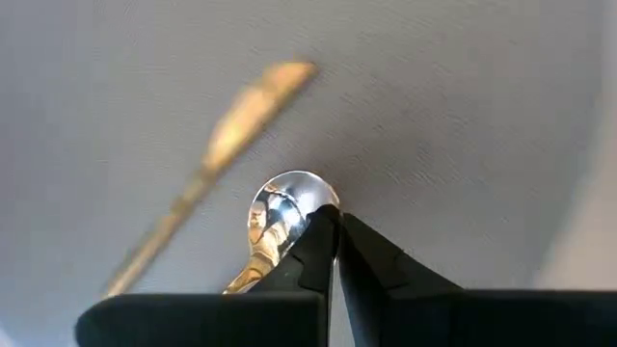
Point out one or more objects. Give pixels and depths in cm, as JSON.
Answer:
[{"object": "shiny spoon", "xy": [280, 214], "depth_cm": 13.3}]

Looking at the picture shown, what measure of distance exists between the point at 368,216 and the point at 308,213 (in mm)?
26

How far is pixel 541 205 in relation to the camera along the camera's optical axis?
0.383ft

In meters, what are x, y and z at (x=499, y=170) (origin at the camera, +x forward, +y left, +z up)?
(0.116, -0.072, 0.002)

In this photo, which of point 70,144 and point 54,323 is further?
point 54,323

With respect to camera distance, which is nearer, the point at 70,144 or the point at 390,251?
the point at 390,251

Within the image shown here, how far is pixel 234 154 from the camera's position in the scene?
137mm

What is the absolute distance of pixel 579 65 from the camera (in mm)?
103

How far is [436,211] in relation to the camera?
0.412 feet

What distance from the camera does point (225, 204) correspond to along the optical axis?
14.4cm

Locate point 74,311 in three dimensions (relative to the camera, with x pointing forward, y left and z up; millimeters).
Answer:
(185, 139, -82)

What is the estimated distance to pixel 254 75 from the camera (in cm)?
12.6

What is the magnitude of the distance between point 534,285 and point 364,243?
0.307ft

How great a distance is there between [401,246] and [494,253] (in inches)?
1.42

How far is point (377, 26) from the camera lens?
11.2 centimetres

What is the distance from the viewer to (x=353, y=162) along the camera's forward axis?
0.127m

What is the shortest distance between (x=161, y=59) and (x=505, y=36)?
0.429ft

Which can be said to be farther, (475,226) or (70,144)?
(70,144)
